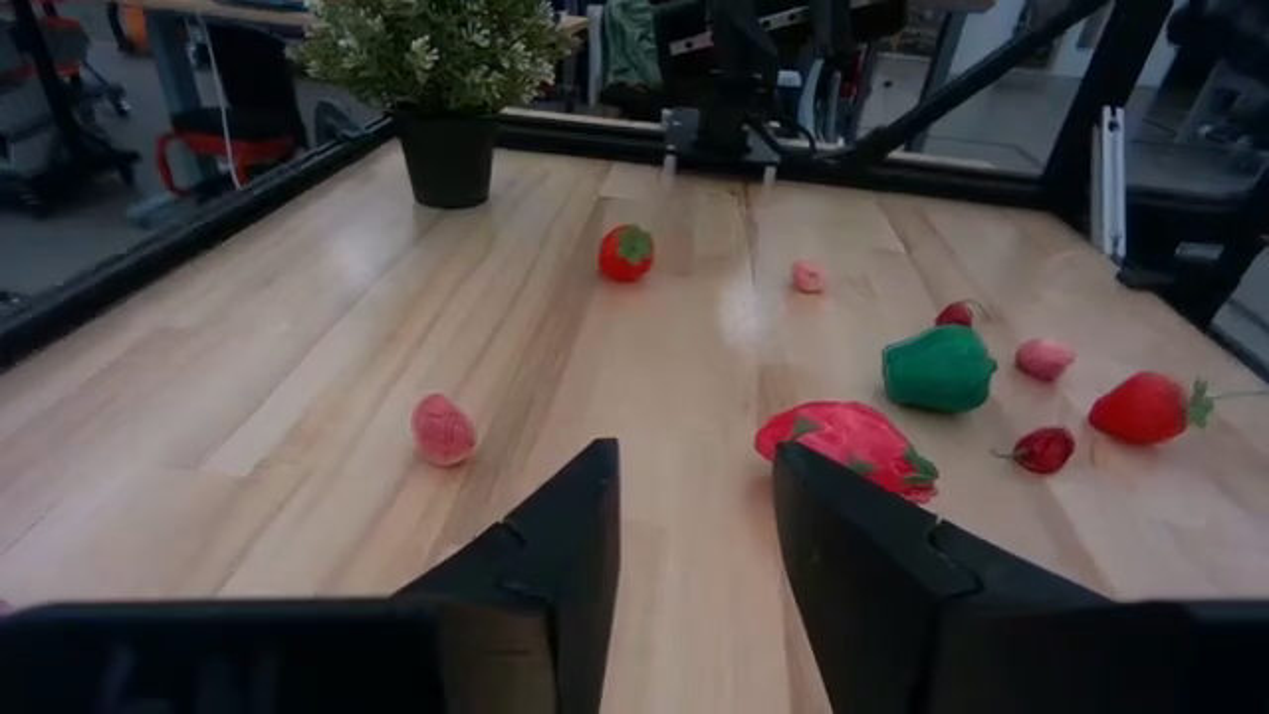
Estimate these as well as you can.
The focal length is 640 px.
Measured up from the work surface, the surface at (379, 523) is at 0 inches.
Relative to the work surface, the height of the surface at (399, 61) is 5 inches.
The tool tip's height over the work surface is 5 inches.
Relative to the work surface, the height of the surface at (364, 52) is 5 inches.
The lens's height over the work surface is 8 inches.
